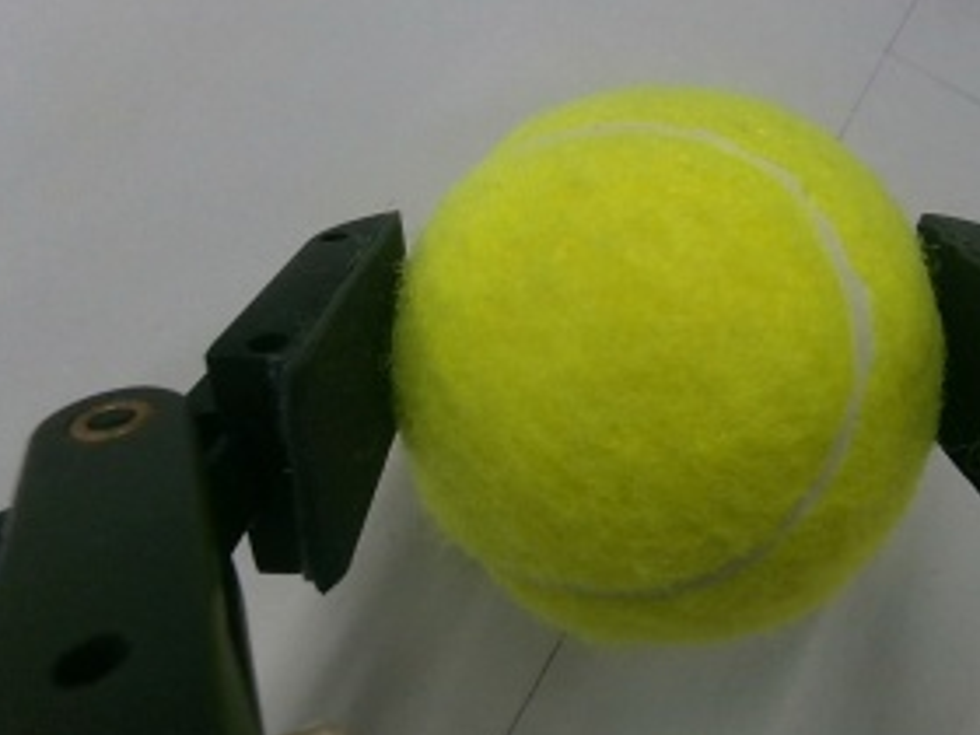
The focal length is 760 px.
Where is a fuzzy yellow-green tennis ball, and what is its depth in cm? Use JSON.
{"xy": [666, 348], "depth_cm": 7.8}
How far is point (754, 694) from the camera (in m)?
0.118
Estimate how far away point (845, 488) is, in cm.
8.2
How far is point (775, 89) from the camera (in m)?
0.155
